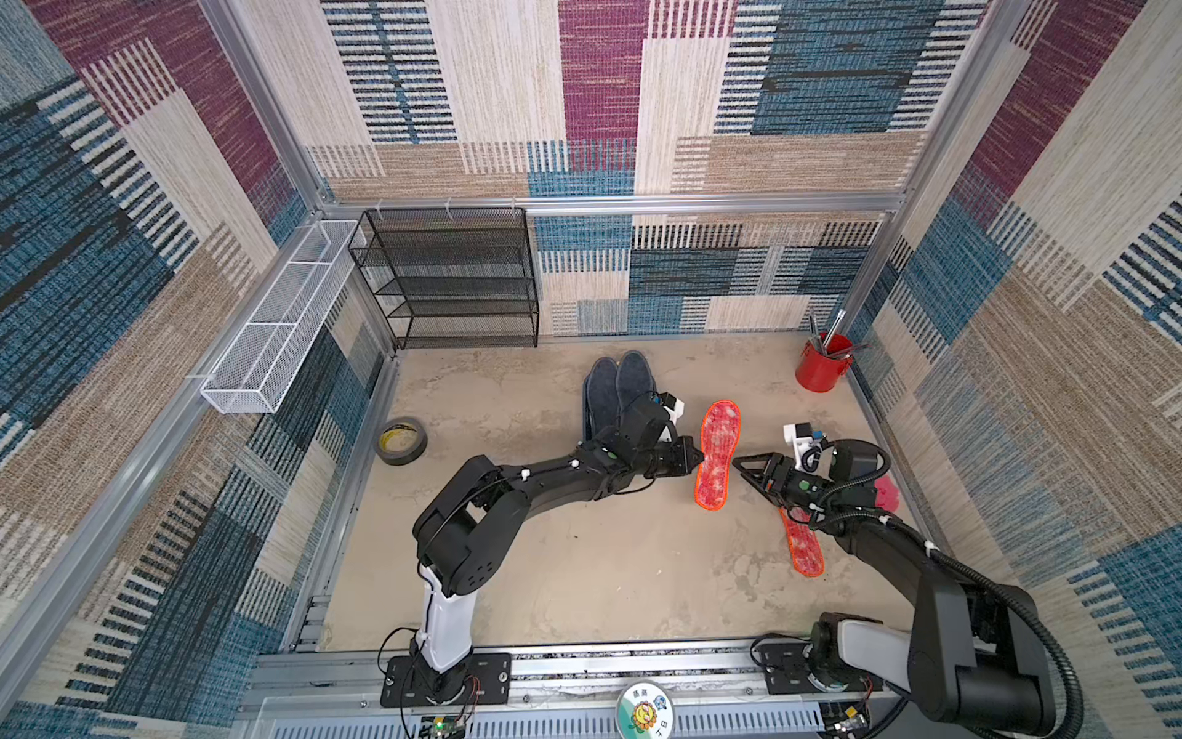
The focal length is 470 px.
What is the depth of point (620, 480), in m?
0.684
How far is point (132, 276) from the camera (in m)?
0.571
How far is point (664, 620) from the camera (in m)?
0.804
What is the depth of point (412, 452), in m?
1.001
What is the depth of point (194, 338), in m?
0.663
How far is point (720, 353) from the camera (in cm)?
120.7
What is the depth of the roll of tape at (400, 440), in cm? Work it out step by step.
Opposite edges: (373, 440), (428, 440)
Real size ≈ 12.1 cm
Size in the image = 428 - 373 = 55 px
Distance = focal length × real size / size in the image = 470 × 12.1 / 55 = 103.4 cm
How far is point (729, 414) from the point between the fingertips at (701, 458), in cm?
12.2
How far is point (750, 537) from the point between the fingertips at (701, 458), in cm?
18.5
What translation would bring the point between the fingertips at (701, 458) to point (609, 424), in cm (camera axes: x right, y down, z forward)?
-17.0, -5.2, 14.5
